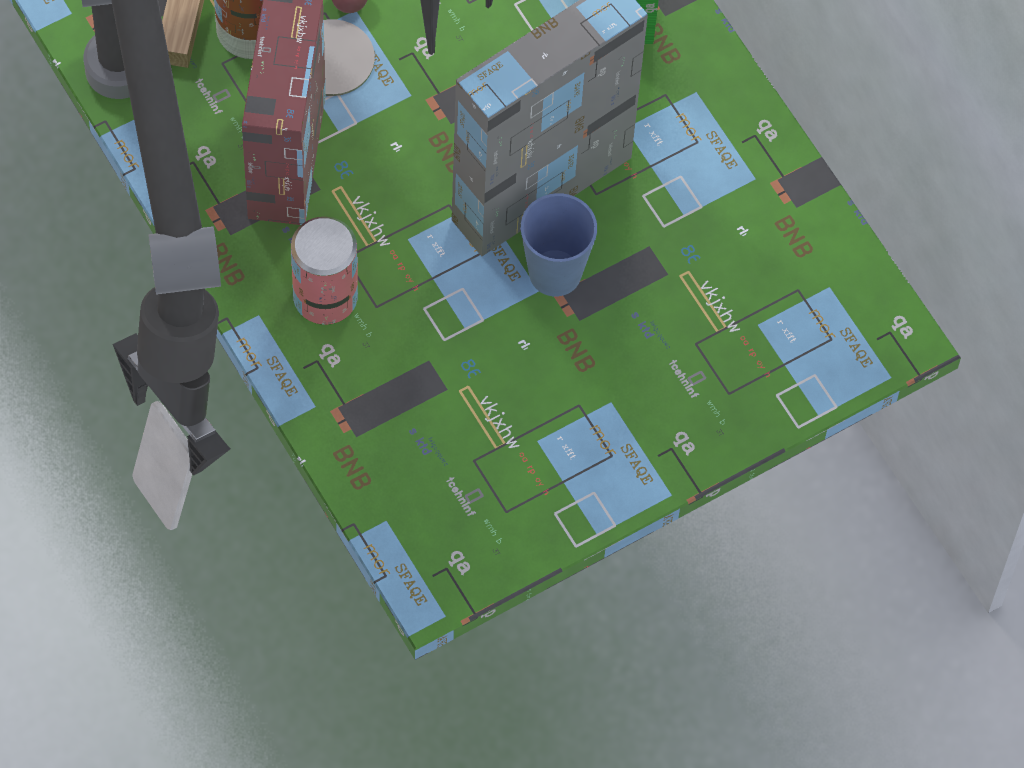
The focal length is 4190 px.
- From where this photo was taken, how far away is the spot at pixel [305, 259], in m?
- 4.18 m.
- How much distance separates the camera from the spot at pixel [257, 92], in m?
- 4.16 m.
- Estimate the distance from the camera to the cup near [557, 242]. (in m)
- 4.31 m.
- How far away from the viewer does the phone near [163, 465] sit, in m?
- 4.01 m.
